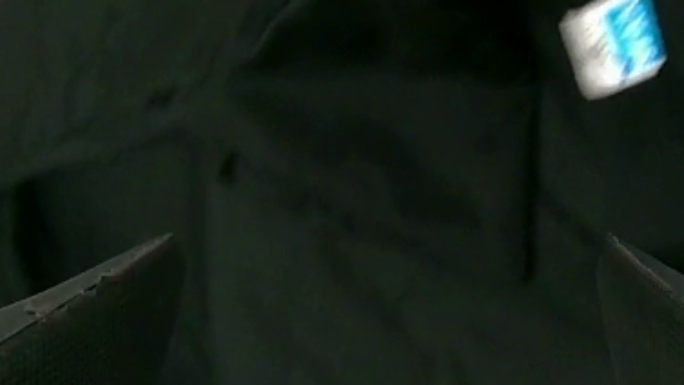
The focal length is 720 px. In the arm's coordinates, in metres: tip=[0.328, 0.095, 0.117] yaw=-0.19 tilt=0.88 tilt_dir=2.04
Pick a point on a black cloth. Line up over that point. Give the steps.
Black cloth: pixel (294, 66)
Going straight down, the gripper lands at: (582, 170)
Error right in the picture ~ -0.114 m
Error up in the picture ~ 0.027 m
Picture right, in the arm's axes = (cos(yaw), sin(yaw)) = (cos(-0.19), sin(-0.19)) = (0.982, -0.189)
Picture up, in the arm's axes = (-sin(yaw), cos(yaw)) = (0.189, 0.982)
Move = error right * picture right + error up * picture up = -0.114 * (0.982, -0.189) + 0.027 * (0.189, 0.982) = (-0.107, 0.048) m
New position = tip + move = (0.328, 0.095) + (-0.107, 0.048) = (0.221, 0.143) m
Length of the move = sqrt((-0.107)**2 + 0.048**2) = 0.117 m
Already lined up (within 0.02 m)? 0.117 >= 0.02, so no
